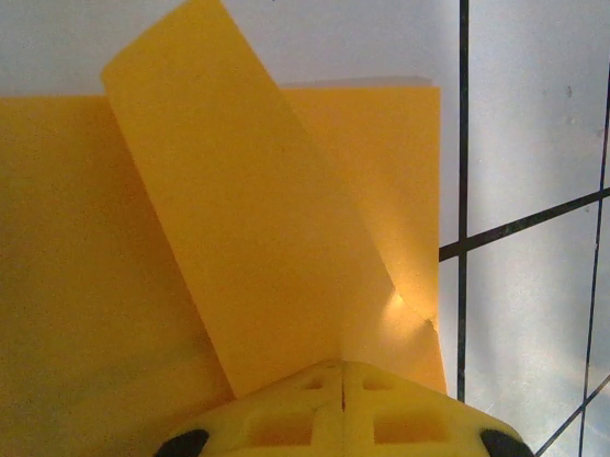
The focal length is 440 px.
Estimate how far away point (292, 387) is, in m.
0.078
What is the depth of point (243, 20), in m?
0.070
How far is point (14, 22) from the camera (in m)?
0.052
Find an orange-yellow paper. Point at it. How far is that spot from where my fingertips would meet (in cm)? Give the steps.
Where the fingertips would meet: at (336, 384), depth ≈ 9.4 cm
Orange-yellow paper: at (280, 262), depth ≈ 7.5 cm
Forward = object depth - fingertip depth = 7.5 - 9.4 = -1.9 cm
Right of the fingertips ≈ -1.0 cm
Down from the fingertips ≈ -2.8 cm
Straight-line distance = sqrt(forward^2 + right^2 + down^2) = sqrt((-1.9)^2 + (-1.0)^2 + (-2.8)^2) = 3.5 cm
